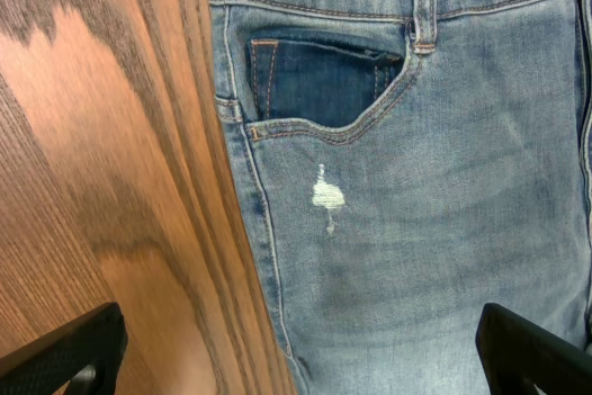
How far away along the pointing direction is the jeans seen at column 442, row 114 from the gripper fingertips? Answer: Approx. 14 cm
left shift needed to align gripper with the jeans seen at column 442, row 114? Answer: No
